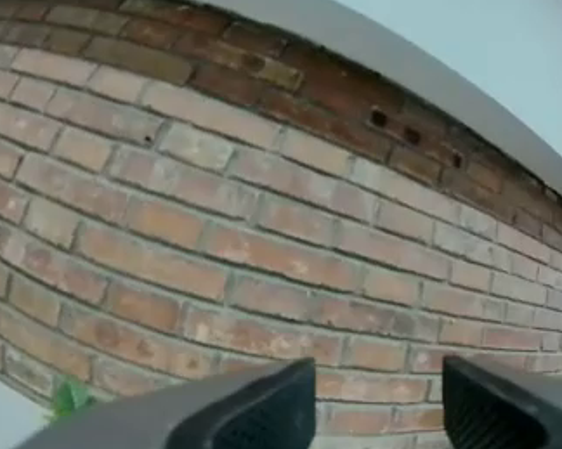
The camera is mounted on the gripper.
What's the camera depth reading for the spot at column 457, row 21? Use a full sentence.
Measured from the camera, the spot at column 457, row 21 is 0.307 m away.
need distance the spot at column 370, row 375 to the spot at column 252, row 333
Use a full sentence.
The spot at column 252, row 333 lies at a distance from the spot at column 370, row 375 of about 0.199 m.
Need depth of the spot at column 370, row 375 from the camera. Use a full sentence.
The distance from the camera to the spot at column 370, row 375 is 0.370 m.
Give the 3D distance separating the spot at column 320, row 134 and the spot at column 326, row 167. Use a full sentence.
The spot at column 326, row 167 lies at a distance from the spot at column 320, row 134 of about 0.058 m.
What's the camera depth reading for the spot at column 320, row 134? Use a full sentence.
Looking through the camera, the spot at column 320, row 134 is about 0.423 m away.
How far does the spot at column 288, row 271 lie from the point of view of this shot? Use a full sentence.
The depth of the spot at column 288, row 271 is 0.388 m.
